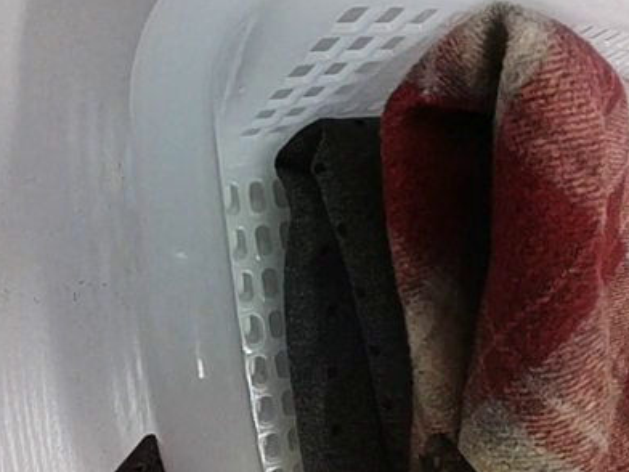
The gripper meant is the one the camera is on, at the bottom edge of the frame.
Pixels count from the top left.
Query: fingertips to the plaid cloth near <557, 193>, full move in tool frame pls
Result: right: 5.8 cm / up: 3.6 cm / forward: 4.1 cm
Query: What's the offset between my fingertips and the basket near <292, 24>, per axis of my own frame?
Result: left: 0.1 cm / up: 7.0 cm / forward: 5.0 cm
